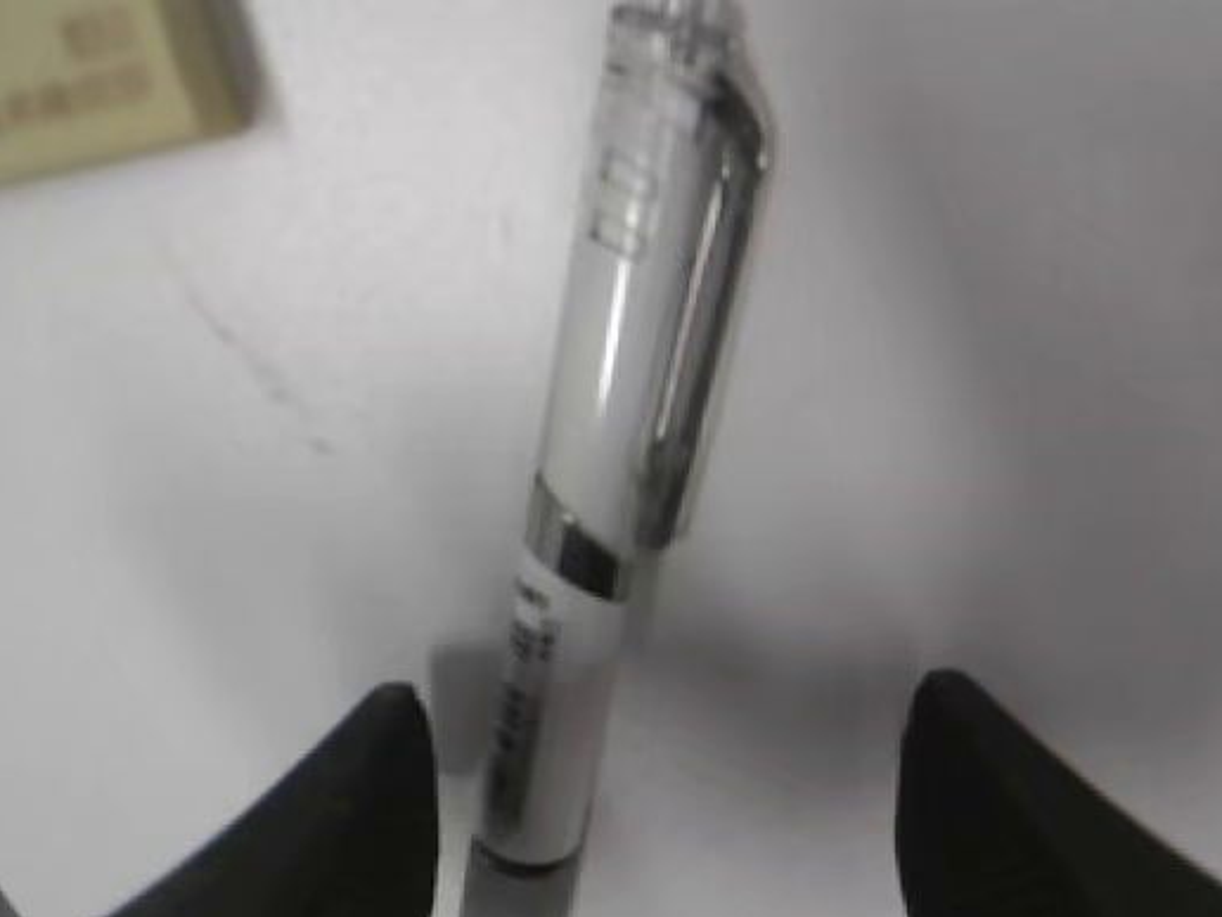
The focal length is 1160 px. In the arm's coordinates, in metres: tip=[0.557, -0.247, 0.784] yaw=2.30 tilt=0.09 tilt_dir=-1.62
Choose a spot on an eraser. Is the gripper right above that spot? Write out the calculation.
Eraser: at (31, 84)
Spot straight below the gripper: (673, 733)
Gap right in the picture ≈ -0.052 m
Gap up in the picture ≈ 0.066 m
Picture right, in the arm's axes = (cos(yaw), sin(yaw)) = (cos(2.30), sin(2.30)) = (-0.666, 0.746)
Picture up, in the arm's axes = (-sin(yaw), cos(yaw)) = (-0.746, -0.666)
Move = gap right × picture right + gap up × picture up = -0.052 × (-0.666, 0.746) + 0.066 × (-0.746, -0.666) = (-0.015, -0.083) m
New position = tip + move = (0.557, -0.247) + (-0.015, -0.083) = (0.542, -0.330) m
Length of the move = √((-0.015)² + (-0.083)²) = 0.084 m
Lined up (within 0.02 m)? 0.084 ≥ 0.02, so no
